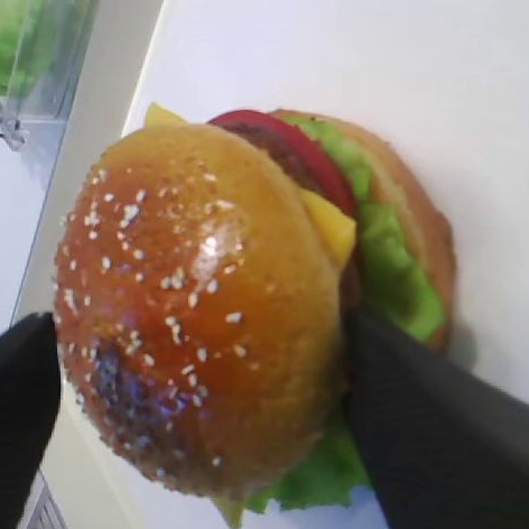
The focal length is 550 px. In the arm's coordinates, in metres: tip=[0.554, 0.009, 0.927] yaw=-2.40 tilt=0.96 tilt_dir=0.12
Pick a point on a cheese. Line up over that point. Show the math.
Cheese: pixel (332, 224)
Where the gripper would land: (197, 370)
Gap right in the picture ≈ 0.028 m
Gap up in the picture ≈ 0.030 m
Picture right, in the arm's axes = (cos(yaw), sin(yaw)) = (cos(-2.40), sin(-2.40)) = (-0.737, -0.675)
Picture up, in the arm's axes = (-sin(yaw), cos(yaw)) = (0.675, -0.737)
Move = gap right × picture right + gap up × picture up = 0.028 × (-0.737, -0.675) + 0.030 × (0.675, -0.737) = (0.000, -0.041) m
Target = tip + move = (0.554, 0.009) + (0.000, -0.041) = (0.554, -0.032) m
Length of the move = √(0.000² + (-0.041)²) = 0.041 m
Already lined up (within 0.02 m)? 0.041 ≥ 0.02, so no
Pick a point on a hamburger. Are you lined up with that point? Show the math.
Hamburger: pixel (169, 291)
Where the gripper would land: (197, 370)
Gap right in the picture ≈ 0.015 m (as if seen from straight overhead; perspective puts the point's pixel left of the landing spot)
Gap up in the picture ≈ 0.016 m
Picture right, in the arm's axes = (cos(yaw), sin(yaw)) = (cos(-2.40), sin(-2.40)) = (-0.737, -0.675)
Picture up, in the arm's axes = (-sin(yaw), cos(yaw)) = (0.675, -0.737)
Move = gap right × picture right + gap up × picture up = 0.015 × (-0.737, -0.675) + 0.016 × (0.675, -0.737) = (0.000, -0.022) m
Target = tip + move = (0.554, 0.009) + (0.000, -0.022) = (0.554, -0.013) m
Length of the move = √(0.000² + (-0.022)²) = 0.022 m
Lined up (within 0.02 m)? 0.022 ≥ 0.02, so no
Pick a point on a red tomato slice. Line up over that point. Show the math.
Red tomato slice: pixel (296, 140)
Where the gripper would land: (197, 370)
Gap right in the picture ≈ 0.009 m
Gap up in the picture ≈ 0.056 m
Picture right, in the arm's axes = (cos(yaw), sin(yaw)) = (cos(-2.40), sin(-2.40)) = (-0.737, -0.675)
Picture up, in the arm's axes = (-sin(yaw), cos(yaw)) = (0.675, -0.737)
Move = gap right × picture right + gap up × picture up = 0.009 × (-0.737, -0.675) + 0.056 × (0.675, -0.737) = (0.031, -0.047) m
Target = tip + move = (0.554, 0.009) + (0.031, -0.047) = (0.585, -0.038) m
Length of the move = √(0.031² + (-0.047)²) = 0.056 m
Already lined up (within 0.02 m)? 0.056 ≥ 0.02, so no
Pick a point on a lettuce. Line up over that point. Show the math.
Lettuce: pixel (393, 280)
Where the gripper would land: (197, 370)
Gap right in the picture ≈ 0.024 m
Gap up in the picture ≈ 0.020 m
Picture right, in the arm's axes = (cos(yaw), sin(yaw)) = (cos(-2.40), sin(-2.40)) = (-0.737, -0.675)
Picture up, in the arm's axes = (-sin(yaw), cos(yaw)) = (0.675, -0.737)
Move = gap right × picture right + gap up × picture up = 0.024 × (-0.737, -0.675) + 0.020 × (0.675, -0.737) = (-0.004, -0.031) m
Target = tip + move = (0.554, 0.009) + (-0.004, -0.031) = (0.550, -0.022) m
Length of the move = √((-0.004)² + (-0.031)²) = 0.031 m
Already lined up (within 0.02 m)? 0.031 ≥ 0.02, so no
